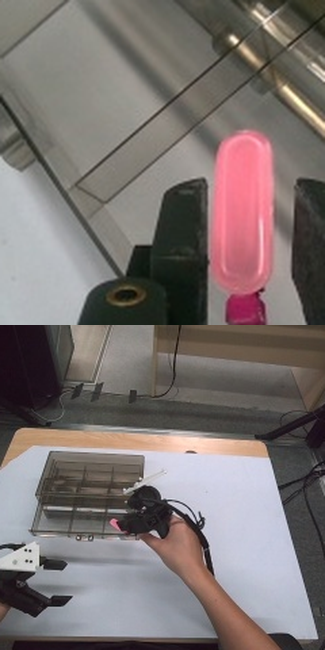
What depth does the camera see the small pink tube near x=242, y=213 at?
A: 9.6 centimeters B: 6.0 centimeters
A
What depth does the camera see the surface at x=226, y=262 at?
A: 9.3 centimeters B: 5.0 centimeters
A
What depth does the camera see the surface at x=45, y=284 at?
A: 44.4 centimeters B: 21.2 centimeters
B
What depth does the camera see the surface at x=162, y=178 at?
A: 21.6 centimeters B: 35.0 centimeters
A
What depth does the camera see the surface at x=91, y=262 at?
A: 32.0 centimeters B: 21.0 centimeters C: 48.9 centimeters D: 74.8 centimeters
B
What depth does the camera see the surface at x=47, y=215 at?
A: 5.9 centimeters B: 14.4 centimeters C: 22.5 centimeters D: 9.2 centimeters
C
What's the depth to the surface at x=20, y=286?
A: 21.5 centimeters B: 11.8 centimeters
A
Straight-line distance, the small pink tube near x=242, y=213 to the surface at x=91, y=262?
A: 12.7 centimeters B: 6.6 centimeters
A
